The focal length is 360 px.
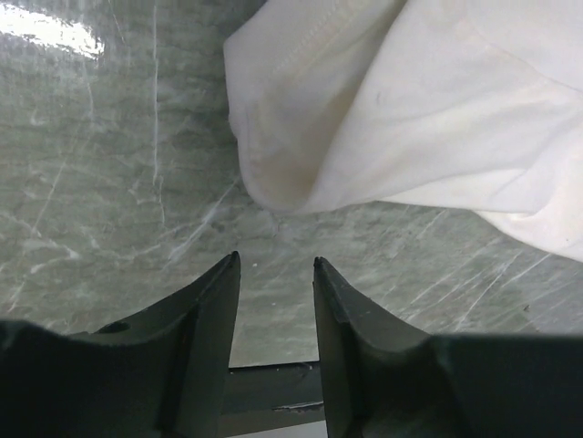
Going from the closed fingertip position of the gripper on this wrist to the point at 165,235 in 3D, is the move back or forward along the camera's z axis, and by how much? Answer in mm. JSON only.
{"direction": "forward", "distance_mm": 32}

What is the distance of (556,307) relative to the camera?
1.329 feet

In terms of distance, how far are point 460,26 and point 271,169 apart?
0.330ft

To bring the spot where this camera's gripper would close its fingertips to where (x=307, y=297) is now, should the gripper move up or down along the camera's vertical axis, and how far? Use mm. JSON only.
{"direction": "down", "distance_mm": 35}

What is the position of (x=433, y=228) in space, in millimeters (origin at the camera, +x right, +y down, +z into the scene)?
(96, 5, 240)

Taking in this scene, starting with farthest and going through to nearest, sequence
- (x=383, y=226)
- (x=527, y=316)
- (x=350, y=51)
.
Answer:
(x=527, y=316)
(x=383, y=226)
(x=350, y=51)

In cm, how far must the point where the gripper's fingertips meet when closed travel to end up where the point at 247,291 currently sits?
8.7

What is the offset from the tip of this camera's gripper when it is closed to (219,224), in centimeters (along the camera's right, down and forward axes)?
(-3.1, -1.6, 3.7)

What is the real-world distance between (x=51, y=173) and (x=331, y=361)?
133 millimetres

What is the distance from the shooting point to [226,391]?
0.304 m

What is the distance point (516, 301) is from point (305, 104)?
1.091ft

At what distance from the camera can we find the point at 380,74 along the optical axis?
0.149 metres

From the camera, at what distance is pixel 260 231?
0.197 m

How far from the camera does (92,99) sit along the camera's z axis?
0.131 metres

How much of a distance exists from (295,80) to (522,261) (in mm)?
274

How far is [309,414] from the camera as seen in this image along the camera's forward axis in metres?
0.385

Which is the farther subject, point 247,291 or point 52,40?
point 247,291

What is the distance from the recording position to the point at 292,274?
9.04 inches

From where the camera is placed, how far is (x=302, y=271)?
0.759 feet

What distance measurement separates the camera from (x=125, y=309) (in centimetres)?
20.8

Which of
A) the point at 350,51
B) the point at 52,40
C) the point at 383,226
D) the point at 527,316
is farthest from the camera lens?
the point at 527,316

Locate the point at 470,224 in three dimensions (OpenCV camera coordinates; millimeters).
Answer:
(127, 2, 249)

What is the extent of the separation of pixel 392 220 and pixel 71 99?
0.581 ft

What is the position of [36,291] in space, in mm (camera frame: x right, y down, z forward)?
(-130, 36, 181)

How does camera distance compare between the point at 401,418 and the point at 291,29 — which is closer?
the point at 401,418

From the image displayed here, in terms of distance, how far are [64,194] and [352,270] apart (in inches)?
6.88
